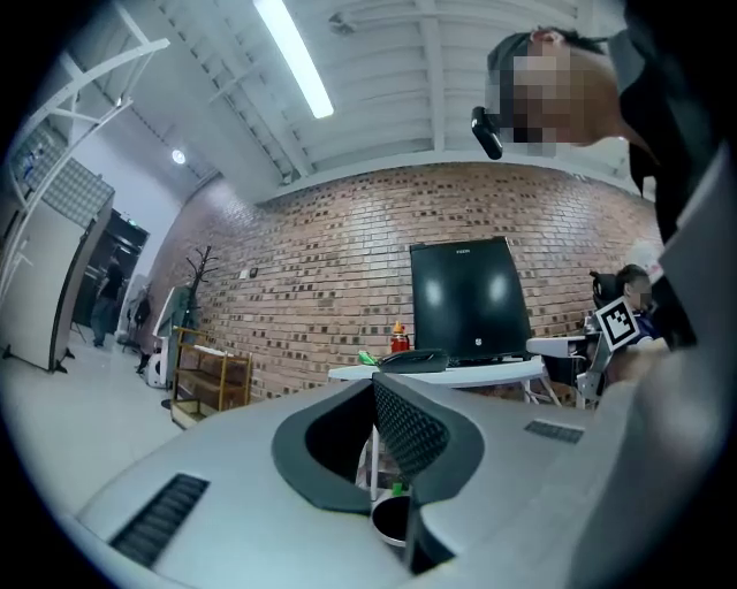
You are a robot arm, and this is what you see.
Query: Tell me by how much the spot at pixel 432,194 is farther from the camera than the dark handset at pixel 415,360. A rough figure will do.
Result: roughly 0.85m
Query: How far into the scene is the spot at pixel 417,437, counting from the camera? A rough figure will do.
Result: roughly 0.06m
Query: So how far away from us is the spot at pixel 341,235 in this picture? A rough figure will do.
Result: roughly 1.33m
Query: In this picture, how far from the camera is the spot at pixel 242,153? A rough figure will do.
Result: roughly 1.33m
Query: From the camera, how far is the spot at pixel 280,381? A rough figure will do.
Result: roughly 1.03m
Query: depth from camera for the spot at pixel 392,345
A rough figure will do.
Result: roughly 0.59m
